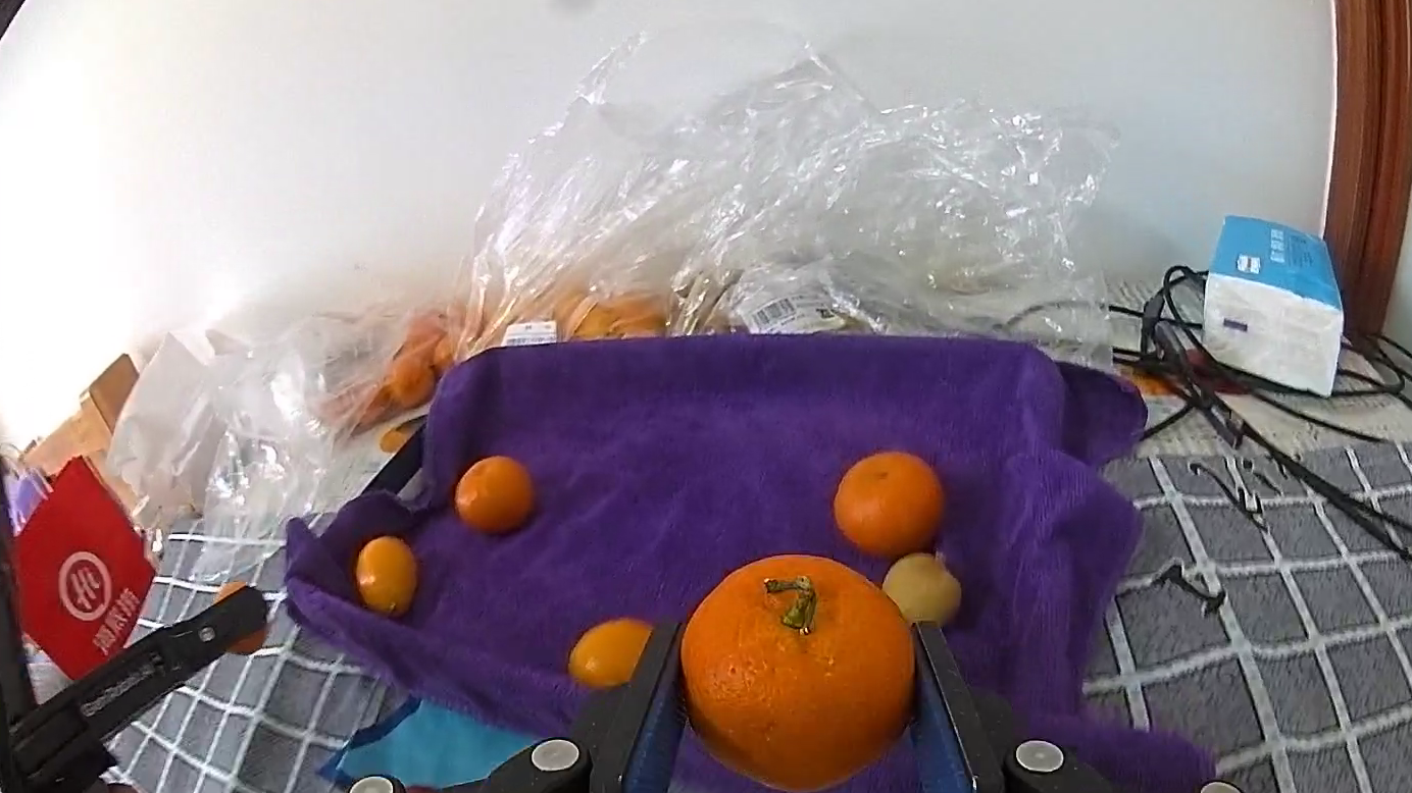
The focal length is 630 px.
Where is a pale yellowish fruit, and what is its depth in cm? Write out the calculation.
Position in the image: (922, 586)
Endpoints: (899, 560), (948, 620)
Apparent size = √((948 - 899)² + (620 - 560)²) = 77 px
Physical size ≈ 2.6 cm
Distance = focal length × physical size / apparent size = 630 × 2.6 / 77 = 21.3 cm
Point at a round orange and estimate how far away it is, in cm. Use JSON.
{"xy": [890, 503], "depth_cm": 22.5}
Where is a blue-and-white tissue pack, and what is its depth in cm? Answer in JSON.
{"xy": [1272, 306], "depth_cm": 26.3}
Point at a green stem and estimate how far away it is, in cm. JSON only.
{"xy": [800, 611], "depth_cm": 9.8}
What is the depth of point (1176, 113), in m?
0.334
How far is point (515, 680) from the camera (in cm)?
18.3
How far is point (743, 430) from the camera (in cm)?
31.3
